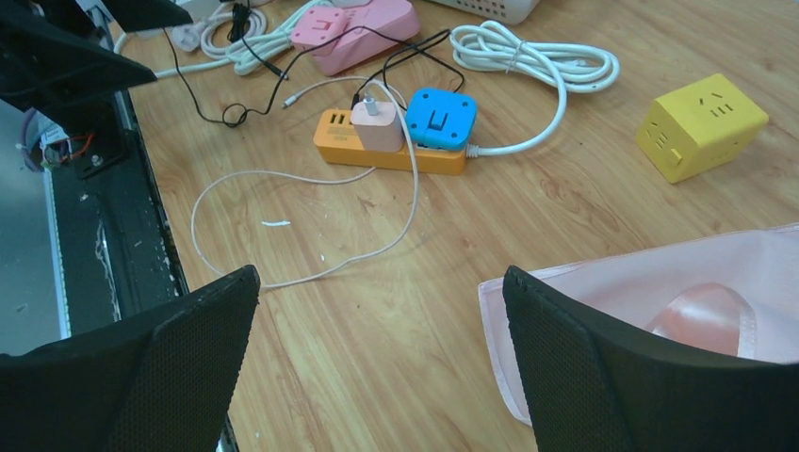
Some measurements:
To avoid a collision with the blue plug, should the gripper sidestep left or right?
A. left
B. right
A
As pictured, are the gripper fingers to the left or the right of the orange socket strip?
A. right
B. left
A
